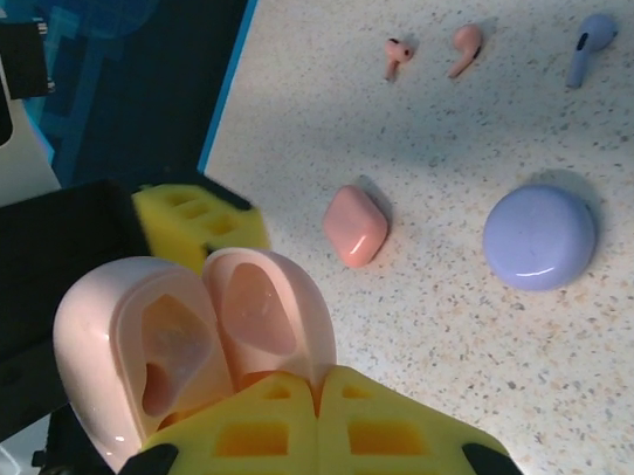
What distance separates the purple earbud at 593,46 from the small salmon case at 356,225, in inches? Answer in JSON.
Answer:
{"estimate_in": 6.5}
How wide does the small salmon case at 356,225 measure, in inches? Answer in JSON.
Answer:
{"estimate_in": 1.8}
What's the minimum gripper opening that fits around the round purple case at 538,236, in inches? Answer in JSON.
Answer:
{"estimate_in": 1.8}
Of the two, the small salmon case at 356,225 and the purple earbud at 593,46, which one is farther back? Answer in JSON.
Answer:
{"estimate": "small salmon case"}
